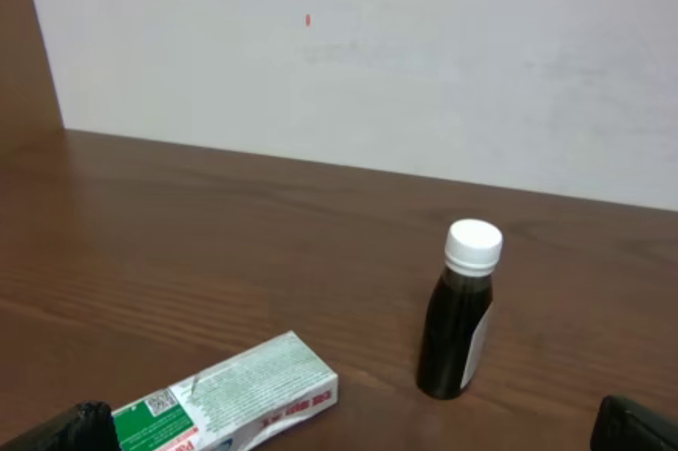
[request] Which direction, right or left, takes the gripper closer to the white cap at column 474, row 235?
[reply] right
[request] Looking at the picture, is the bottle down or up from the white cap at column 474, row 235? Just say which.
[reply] down
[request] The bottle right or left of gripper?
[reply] right
